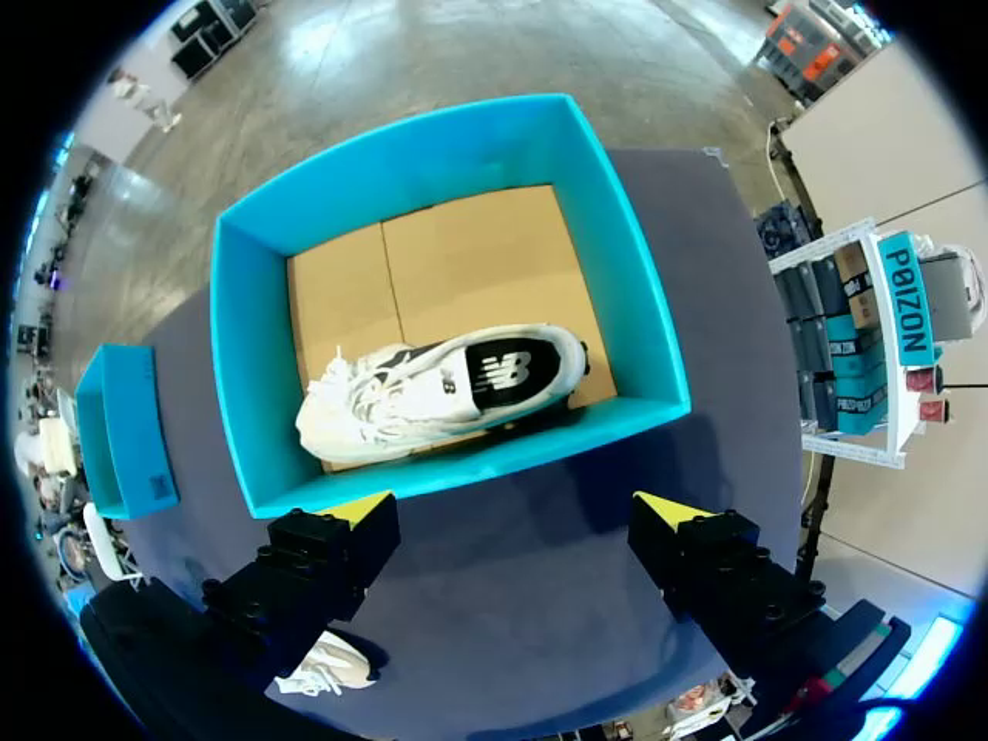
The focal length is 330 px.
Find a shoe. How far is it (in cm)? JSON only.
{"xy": [386, 405], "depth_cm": 24.5}
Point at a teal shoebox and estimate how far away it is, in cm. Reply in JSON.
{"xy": [417, 162], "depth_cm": 25.8}
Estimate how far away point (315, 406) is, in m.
0.261
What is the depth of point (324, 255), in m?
0.331
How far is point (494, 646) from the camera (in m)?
0.341
